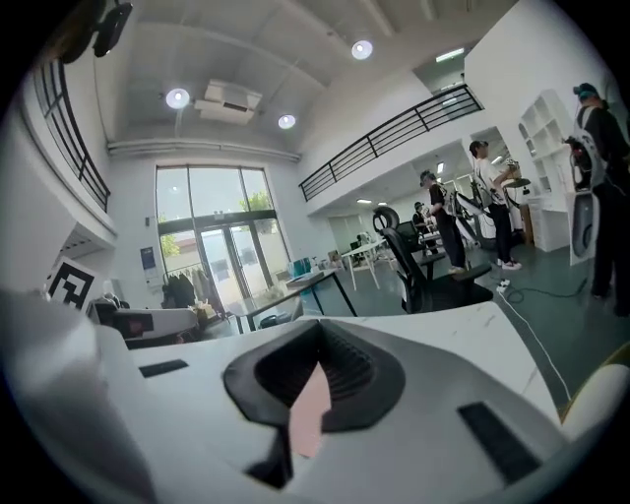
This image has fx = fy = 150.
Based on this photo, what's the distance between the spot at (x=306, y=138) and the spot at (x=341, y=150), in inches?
68.0 inches.
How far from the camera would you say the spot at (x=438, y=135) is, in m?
2.301 metres.
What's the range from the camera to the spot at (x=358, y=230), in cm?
782.5 centimetres.
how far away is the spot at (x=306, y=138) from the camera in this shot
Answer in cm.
487.3 centimetres.
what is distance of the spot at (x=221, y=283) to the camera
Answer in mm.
3369 millimetres.
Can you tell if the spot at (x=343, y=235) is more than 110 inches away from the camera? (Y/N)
Y.
